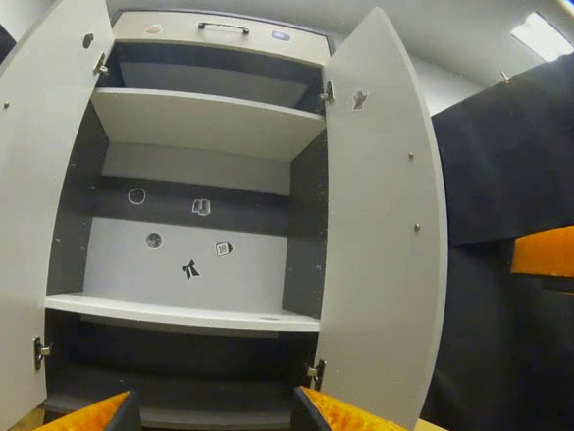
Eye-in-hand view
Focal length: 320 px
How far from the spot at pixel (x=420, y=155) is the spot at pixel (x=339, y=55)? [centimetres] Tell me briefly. The distance is about 34.3 cm.
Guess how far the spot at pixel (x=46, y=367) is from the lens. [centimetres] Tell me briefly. It's about 31.4 cm away.
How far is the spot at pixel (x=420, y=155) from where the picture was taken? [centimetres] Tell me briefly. About 33.2 cm.
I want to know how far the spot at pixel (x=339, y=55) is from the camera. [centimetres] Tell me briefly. 53.7 cm or so.
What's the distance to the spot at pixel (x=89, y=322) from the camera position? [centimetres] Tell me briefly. Its depth is about 54.2 cm.
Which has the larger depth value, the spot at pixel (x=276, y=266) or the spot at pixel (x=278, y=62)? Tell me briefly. The spot at pixel (x=276, y=266) is further away.
